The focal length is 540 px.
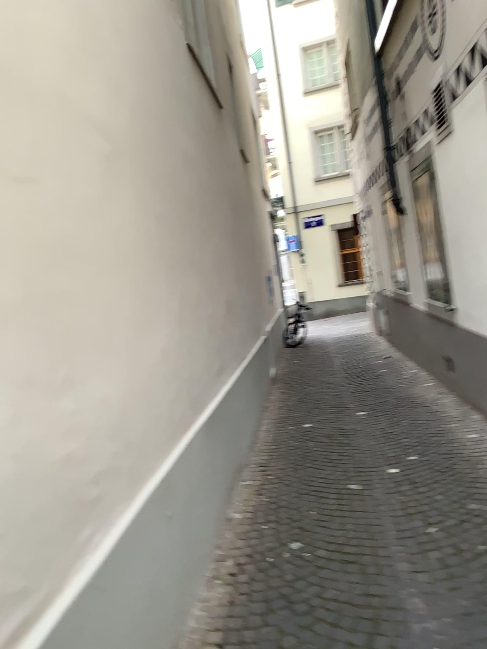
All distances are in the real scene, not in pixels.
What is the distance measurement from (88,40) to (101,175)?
1.87ft

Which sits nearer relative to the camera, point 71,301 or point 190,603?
point 71,301

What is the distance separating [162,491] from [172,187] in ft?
5.87

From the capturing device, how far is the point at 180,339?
121 inches

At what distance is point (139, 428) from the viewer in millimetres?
2254

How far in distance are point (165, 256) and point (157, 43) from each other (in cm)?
146

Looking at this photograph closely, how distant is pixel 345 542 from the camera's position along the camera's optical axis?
9.84 ft

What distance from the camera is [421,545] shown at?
2869mm

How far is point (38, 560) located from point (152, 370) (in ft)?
3.88

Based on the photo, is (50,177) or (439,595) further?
(439,595)

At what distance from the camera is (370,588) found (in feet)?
8.36

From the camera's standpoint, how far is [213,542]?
3.06 m

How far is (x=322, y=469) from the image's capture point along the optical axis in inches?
164

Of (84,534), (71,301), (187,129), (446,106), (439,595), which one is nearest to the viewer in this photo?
(84,534)

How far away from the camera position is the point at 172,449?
104 inches

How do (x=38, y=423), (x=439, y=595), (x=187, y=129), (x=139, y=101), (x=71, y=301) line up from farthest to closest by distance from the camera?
(x=187, y=129) > (x=139, y=101) > (x=439, y=595) > (x=71, y=301) > (x=38, y=423)

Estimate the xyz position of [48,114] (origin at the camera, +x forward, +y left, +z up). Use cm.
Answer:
(177, 64, 68)

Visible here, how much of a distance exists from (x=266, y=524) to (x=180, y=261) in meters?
1.69

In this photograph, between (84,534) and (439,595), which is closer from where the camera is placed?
(84,534)

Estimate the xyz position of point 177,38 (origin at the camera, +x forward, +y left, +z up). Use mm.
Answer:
(4238, 524, 2230)

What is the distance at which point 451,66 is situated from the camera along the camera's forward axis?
13.9 ft

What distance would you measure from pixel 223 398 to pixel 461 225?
8.51 feet

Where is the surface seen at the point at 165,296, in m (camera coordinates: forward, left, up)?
(2.85, 0.42, 0.14)
